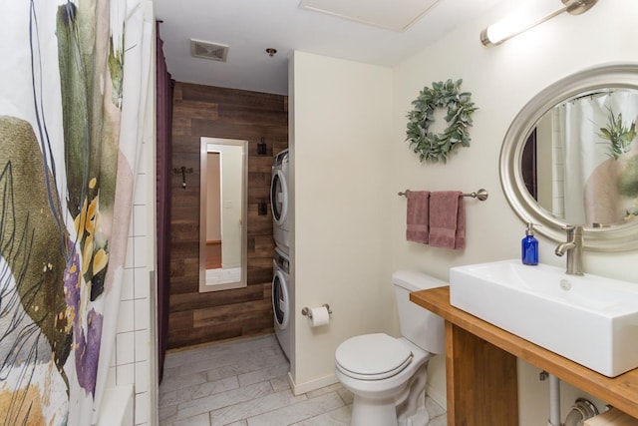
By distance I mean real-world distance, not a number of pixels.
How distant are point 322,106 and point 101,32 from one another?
140cm

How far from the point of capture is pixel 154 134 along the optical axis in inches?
53.5

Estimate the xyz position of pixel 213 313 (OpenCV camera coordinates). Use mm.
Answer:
(-974, 933, 2635)

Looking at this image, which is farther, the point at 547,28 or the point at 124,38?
the point at 547,28

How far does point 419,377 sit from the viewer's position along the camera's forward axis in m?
1.74

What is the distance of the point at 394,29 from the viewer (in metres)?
1.71

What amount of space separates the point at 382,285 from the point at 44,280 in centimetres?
202

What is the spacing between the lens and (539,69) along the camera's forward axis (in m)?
1.30

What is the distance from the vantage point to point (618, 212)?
3.58 feet

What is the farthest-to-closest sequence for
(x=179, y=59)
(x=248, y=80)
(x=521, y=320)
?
(x=248, y=80) > (x=179, y=59) > (x=521, y=320)

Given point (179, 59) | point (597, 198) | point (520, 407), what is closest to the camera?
point (597, 198)

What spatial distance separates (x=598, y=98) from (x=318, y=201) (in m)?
1.47

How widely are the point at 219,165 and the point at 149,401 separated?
6.14 ft

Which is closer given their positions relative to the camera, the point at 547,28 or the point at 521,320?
the point at 521,320

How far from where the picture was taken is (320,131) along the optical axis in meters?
2.01

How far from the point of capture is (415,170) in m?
2.02

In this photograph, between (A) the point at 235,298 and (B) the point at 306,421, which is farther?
(A) the point at 235,298

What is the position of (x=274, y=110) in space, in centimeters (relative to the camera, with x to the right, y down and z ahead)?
(-44, -101, 280)

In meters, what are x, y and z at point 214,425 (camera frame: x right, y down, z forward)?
(-0.61, 1.25, 1.68)

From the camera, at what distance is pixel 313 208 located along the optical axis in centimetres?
200

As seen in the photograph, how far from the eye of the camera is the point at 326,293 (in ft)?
6.72

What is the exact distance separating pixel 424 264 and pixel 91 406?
5.87 ft

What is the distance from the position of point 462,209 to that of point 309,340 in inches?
52.8
